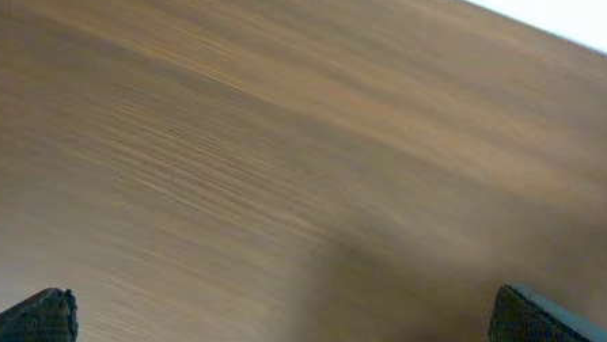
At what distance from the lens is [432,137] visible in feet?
1.239

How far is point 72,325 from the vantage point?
9.6 cm

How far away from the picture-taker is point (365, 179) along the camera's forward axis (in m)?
0.371

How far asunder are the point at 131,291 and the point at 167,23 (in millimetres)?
226

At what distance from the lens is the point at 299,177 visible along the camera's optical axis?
0.367 m

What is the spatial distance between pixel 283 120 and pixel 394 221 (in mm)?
125

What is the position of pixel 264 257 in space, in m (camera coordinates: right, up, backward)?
(-0.032, -0.069, -0.359)

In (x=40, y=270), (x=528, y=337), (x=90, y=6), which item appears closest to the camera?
(x=528, y=337)

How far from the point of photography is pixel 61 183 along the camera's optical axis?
0.354 m

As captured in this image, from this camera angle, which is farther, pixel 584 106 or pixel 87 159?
pixel 584 106

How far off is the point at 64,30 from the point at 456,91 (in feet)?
1.126

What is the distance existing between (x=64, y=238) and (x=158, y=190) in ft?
0.274

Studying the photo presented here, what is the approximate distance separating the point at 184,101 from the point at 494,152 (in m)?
0.267

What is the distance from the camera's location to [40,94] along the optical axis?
1.182 ft

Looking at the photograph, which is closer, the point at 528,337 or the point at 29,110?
the point at 528,337

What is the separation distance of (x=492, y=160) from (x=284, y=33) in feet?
0.684

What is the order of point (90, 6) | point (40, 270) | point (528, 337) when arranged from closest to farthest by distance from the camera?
point (528, 337) < point (40, 270) < point (90, 6)

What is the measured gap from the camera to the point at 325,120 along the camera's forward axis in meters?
0.373

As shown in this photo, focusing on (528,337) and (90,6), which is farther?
(90,6)

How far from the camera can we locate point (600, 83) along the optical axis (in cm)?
39.2

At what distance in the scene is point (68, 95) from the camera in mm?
362

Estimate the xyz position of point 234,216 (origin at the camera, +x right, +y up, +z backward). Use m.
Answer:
(-0.057, -0.037, -0.361)

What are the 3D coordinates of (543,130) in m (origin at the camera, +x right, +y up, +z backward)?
(0.207, 0.035, -0.385)
